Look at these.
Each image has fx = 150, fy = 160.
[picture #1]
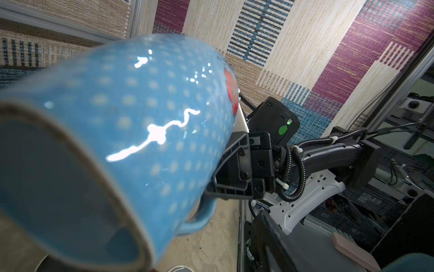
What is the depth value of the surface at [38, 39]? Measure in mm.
413 millimeters.
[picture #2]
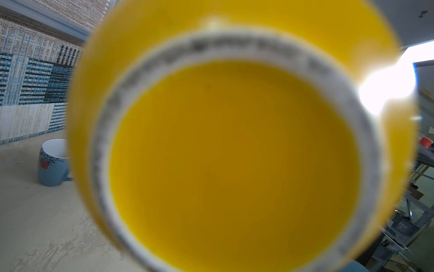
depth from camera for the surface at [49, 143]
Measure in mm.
414 millimeters.
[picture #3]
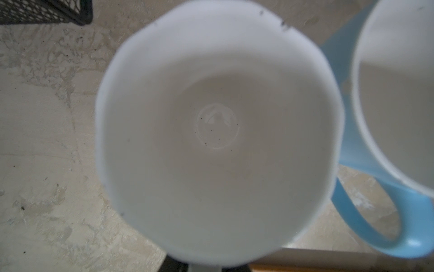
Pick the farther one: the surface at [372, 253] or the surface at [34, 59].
The surface at [34, 59].
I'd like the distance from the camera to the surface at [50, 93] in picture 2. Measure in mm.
542 millimeters.
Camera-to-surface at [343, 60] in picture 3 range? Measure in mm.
58 millimeters.
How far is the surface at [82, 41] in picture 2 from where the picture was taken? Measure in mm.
550 millimeters.
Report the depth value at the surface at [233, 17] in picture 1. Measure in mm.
568 millimeters.
